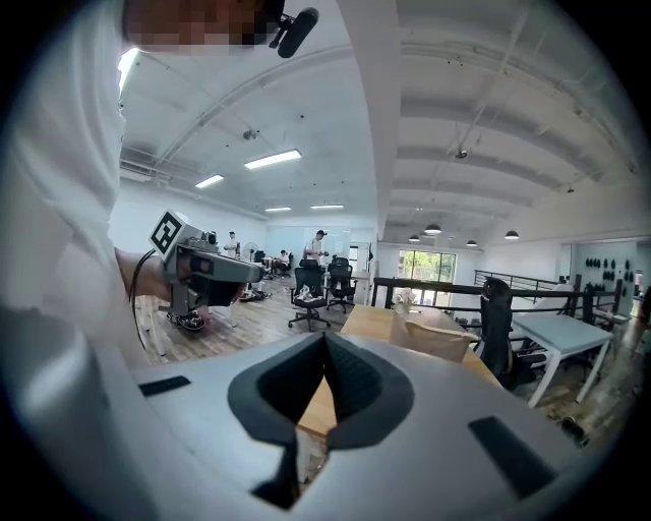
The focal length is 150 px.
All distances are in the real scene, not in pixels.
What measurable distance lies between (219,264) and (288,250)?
249.10 inches

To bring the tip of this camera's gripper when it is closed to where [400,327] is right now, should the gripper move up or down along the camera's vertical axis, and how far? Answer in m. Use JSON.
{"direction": "down", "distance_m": 0.226}

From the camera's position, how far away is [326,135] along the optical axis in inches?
106.13

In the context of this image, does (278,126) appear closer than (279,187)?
Yes

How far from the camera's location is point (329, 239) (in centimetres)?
608.2

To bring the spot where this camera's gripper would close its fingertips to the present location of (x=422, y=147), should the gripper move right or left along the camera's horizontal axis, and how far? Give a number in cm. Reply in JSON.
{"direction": "right", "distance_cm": 214.1}

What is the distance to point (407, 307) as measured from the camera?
72.4cm

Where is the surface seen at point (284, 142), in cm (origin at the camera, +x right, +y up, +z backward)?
(-93.1, 260.8, -292.7)

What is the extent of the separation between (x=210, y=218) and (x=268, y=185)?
7.924ft

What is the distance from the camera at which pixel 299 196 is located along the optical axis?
6.143 meters

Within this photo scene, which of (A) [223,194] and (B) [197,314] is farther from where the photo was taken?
(A) [223,194]

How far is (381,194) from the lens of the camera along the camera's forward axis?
2.111m

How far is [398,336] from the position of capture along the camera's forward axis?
558 millimetres

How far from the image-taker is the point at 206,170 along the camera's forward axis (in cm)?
369.6

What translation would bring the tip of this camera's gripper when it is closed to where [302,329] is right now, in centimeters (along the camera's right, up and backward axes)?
(-35.8, -108.3, -219.5)

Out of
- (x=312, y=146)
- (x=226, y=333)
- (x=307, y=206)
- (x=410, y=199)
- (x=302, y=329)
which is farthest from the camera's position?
(x=307, y=206)

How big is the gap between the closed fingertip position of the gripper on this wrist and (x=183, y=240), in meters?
0.222

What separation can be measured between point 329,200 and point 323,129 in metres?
3.531

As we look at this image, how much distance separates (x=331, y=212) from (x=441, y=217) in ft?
16.201

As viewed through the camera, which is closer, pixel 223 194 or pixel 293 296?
pixel 293 296

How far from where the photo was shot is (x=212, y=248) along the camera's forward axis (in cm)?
22.4

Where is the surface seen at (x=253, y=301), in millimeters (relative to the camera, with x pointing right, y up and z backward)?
(-1590, -969, -3152)

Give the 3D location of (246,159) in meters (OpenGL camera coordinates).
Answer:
(-2.123, 2.668, -3.443)

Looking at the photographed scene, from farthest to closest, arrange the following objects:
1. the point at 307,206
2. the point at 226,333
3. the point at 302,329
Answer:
the point at 307,206 > the point at 302,329 > the point at 226,333

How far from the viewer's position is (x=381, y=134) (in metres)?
0.937

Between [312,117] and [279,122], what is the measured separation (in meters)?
0.665

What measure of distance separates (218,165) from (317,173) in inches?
118.79
